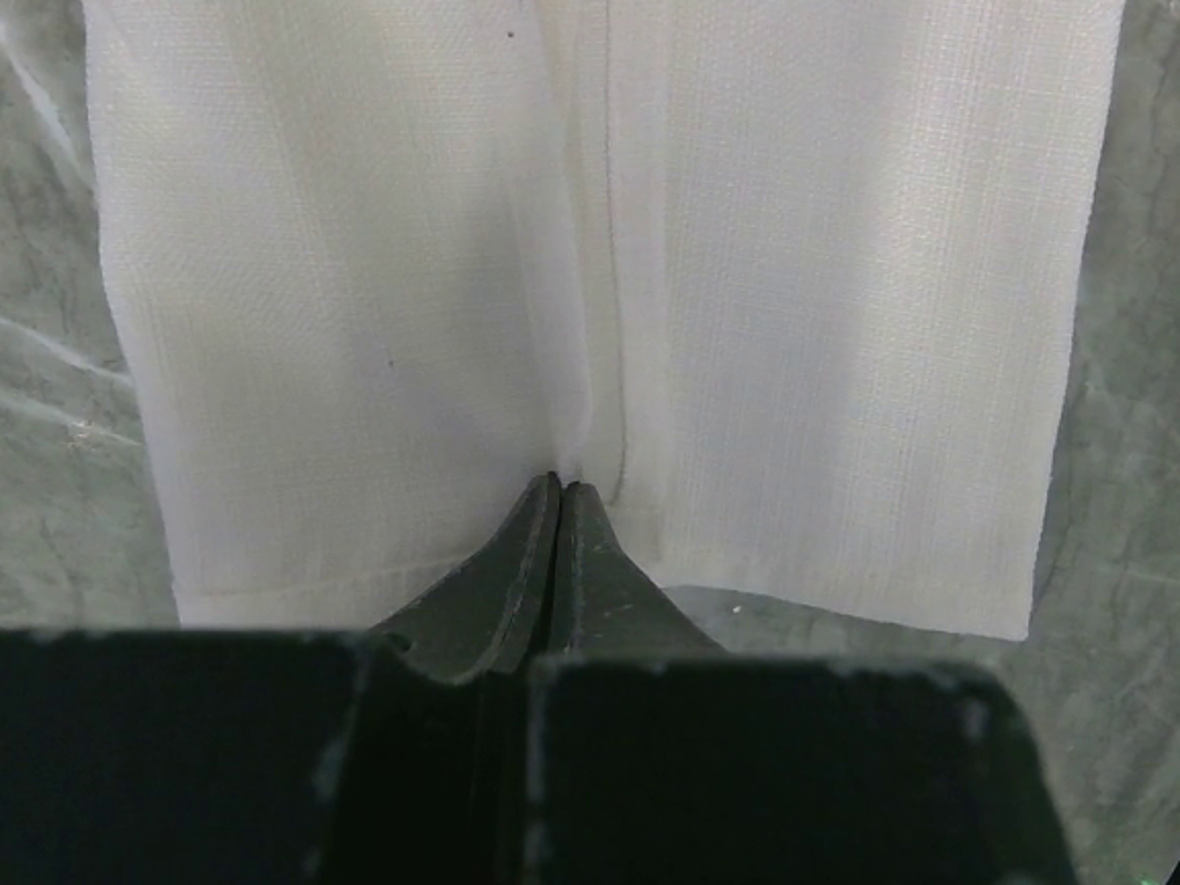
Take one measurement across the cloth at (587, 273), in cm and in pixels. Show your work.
Actual size ≈ 17.3 cm
Opposite edges: (105, 273), (1076, 273)
Size in pixels = 1076 − 105 = 971 px
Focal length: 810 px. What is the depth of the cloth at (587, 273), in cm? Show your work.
Depth = focal length × actual size ÷ size in pixels = 810 × 17.3 ÷ 971 = 14.4 cm
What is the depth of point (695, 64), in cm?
13.5
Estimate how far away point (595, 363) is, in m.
0.148
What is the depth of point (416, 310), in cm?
14.0
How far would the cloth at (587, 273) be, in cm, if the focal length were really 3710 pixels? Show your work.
Depth = focal length × actual size ÷ size in pixels = 3710 × 17.3 ÷ 971 = 66.1 cm
